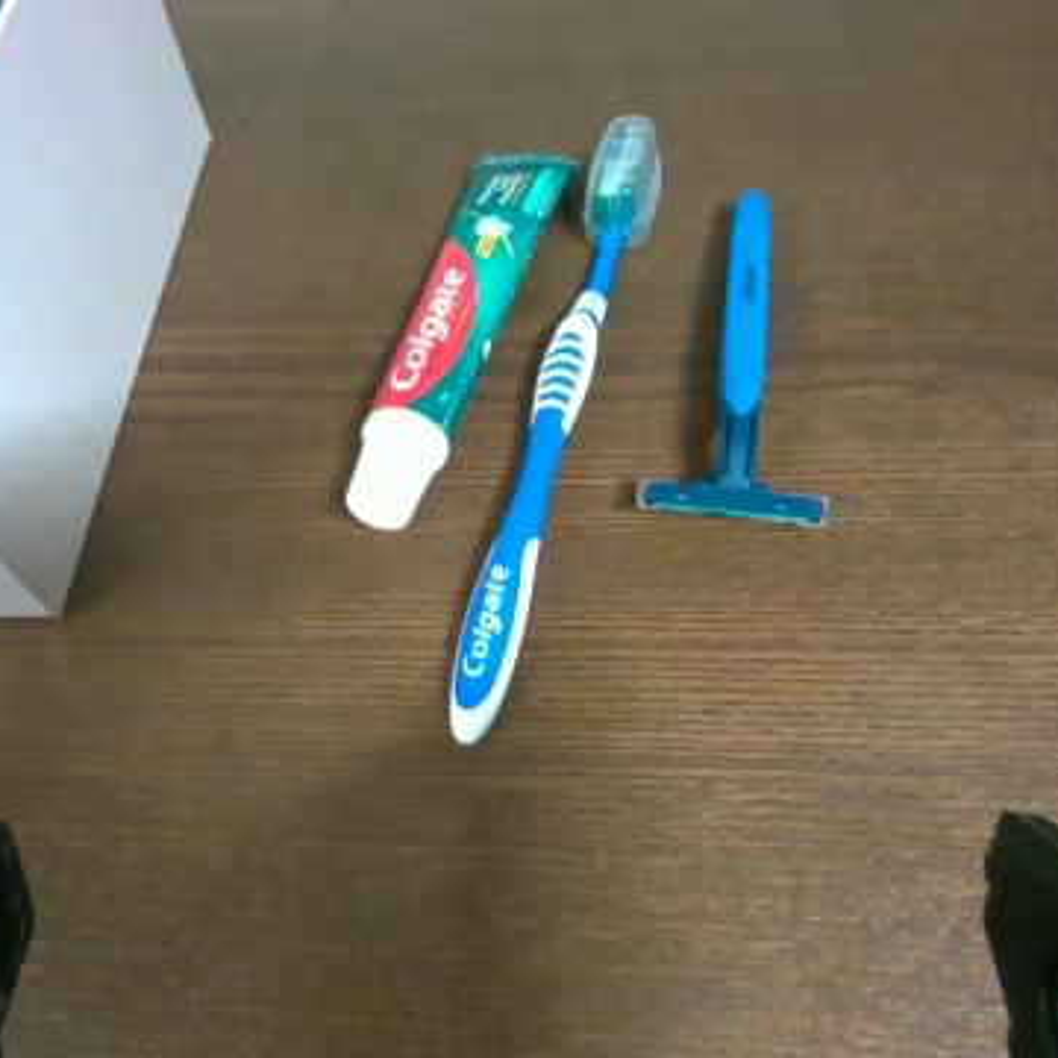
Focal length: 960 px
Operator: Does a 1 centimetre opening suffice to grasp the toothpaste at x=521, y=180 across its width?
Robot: Nope
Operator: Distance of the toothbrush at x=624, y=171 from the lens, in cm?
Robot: 27.1 centimetres
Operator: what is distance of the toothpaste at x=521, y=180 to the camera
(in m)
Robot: 0.289 metres
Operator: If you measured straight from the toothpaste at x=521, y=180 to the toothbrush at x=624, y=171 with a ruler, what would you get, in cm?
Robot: 3.4 centimetres
